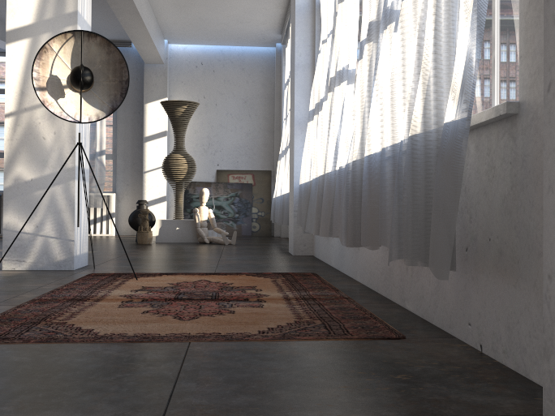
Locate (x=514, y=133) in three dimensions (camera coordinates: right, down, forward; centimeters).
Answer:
(77, -24, 229)

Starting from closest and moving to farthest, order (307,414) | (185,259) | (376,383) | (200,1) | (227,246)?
(307,414) < (376,383) < (185,259) < (227,246) < (200,1)

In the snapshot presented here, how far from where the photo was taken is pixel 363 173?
151 inches

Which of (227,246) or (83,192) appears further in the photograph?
(227,246)

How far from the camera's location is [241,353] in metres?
2.58

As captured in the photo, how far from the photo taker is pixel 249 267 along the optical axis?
6.57m

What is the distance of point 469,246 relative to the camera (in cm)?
274

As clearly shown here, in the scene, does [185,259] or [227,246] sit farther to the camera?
[227,246]

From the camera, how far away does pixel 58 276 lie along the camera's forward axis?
5605mm

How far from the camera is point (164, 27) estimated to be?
1358 cm

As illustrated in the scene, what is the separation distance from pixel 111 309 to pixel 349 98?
2.80 m

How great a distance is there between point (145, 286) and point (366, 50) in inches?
82.9

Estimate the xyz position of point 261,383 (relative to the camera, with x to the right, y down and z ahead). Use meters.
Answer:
(-0.05, 0.52, 2.13)

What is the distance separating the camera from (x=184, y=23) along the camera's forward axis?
13.3 meters

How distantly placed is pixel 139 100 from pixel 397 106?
491 inches

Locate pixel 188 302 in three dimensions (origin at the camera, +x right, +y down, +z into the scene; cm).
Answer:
(-48, 51, 396)

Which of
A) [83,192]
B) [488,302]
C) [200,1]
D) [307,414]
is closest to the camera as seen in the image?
[307,414]

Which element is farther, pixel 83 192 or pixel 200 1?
pixel 200 1

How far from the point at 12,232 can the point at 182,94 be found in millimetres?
9320

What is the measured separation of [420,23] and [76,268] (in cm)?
427

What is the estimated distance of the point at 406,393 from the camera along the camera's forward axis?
199 centimetres

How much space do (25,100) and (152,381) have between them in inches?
182

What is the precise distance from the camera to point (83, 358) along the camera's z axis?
2.50 meters
